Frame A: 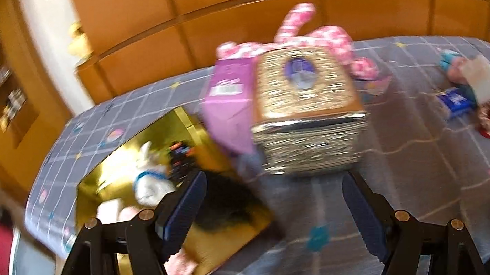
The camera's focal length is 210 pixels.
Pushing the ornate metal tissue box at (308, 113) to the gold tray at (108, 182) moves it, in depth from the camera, farther
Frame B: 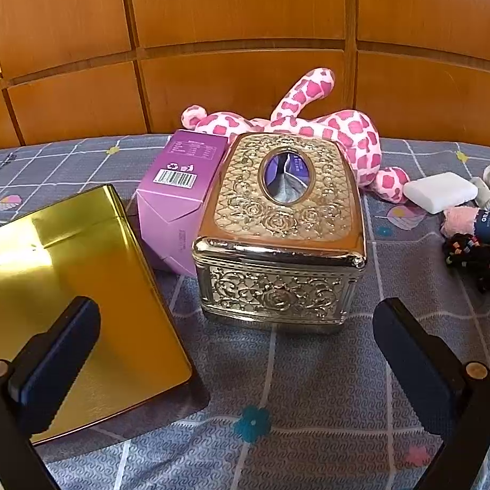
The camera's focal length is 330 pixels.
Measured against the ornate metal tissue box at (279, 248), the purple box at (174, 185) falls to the left in the image.
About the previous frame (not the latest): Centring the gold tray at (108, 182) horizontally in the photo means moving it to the right.
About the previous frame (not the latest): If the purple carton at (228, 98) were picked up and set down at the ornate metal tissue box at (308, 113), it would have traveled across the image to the right.
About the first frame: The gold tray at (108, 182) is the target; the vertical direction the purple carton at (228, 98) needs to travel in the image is down.
